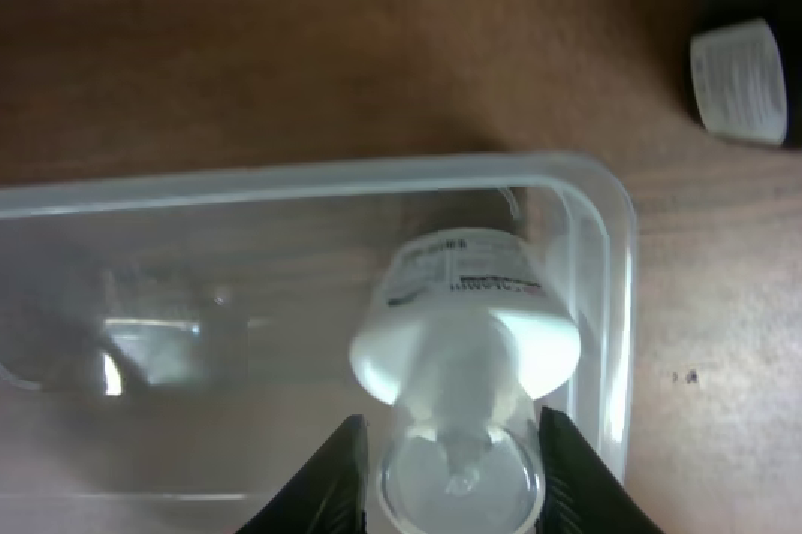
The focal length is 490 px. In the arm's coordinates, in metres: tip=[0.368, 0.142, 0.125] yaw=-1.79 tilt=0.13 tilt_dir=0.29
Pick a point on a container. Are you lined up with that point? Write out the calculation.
Container: pixel (166, 289)
Going straight down, the gripper lands at: (433, 441)
Offset right in the image ≈ -0.140 m
Offset up in the image ≈ -0.025 m (as if seen from straight overhead; perspective puts the point's pixel above the landing spot)
Image right, in the arm's axes = (cos(yaw), sin(yaw)) = (cos(-1.79), sin(-1.79)) = (-0.217, -0.976)
Image up, in the arm's axes = (-sin(yaw), cos(yaw)) = (0.976, -0.217)
Move = offset right × image right + offset up × image up = -0.140 × (-0.217, -0.976) + (-0.025) × (0.976, -0.217) = (0.006, 0.142) m
Target = tip + move = (0.368, 0.142) + (0.006, 0.142) = (0.374, 0.284) m
Distance to move = √(0.006² + 0.142²) = 0.142 m
Lined up (within 0.02 m)? 0.142 ≥ 0.02, so no
